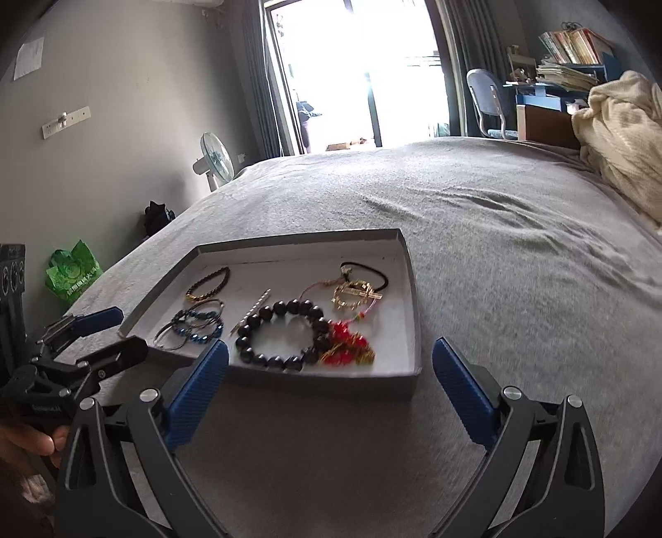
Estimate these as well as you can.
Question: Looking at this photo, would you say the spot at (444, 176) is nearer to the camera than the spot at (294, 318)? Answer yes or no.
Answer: No.

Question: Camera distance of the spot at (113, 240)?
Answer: 1115mm.

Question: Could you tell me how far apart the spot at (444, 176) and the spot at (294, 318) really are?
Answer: 486mm.

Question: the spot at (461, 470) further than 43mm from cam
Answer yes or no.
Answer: Yes.

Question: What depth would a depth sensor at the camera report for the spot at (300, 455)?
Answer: 132mm.

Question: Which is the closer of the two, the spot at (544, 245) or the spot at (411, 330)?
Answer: The spot at (411, 330).

